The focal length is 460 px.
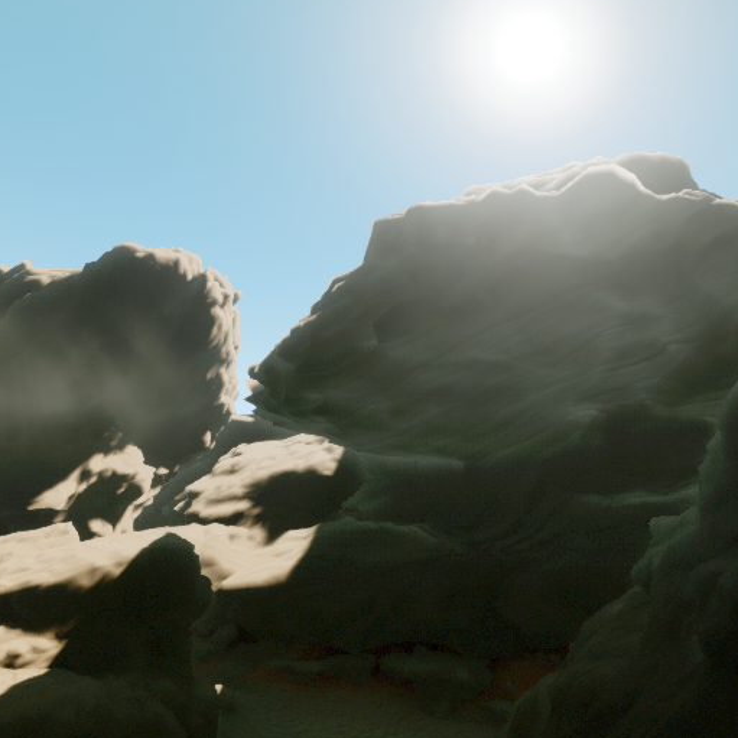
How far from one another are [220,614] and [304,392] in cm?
2074

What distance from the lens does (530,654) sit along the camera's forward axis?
2183cm

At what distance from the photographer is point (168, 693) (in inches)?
435

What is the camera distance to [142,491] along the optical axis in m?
36.5

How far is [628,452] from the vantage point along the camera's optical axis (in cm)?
2260

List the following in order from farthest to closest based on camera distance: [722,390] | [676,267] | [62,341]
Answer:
[62,341]
[722,390]
[676,267]

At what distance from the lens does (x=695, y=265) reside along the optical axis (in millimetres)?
16313

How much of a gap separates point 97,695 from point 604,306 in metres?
18.0

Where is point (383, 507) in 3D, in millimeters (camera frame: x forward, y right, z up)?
(22260, 619, -6680)

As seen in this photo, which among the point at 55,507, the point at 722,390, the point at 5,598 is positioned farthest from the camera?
the point at 55,507

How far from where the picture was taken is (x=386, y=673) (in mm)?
22016

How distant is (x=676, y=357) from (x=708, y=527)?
1452 cm

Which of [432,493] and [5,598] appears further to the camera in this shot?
[432,493]

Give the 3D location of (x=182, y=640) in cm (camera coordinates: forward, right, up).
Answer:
(1301, -548, -795)

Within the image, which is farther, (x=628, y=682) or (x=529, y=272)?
(x=529, y=272)

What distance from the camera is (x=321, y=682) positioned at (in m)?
21.9

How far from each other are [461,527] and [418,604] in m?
4.65

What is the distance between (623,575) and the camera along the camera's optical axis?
21.4 m

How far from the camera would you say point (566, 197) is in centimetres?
1320

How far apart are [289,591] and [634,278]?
73.8 ft

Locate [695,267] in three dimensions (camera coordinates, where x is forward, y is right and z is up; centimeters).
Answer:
(1639, 1081, 336)

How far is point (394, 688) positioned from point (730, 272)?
21.7 m

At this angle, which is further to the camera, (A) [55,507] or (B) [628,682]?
(A) [55,507]
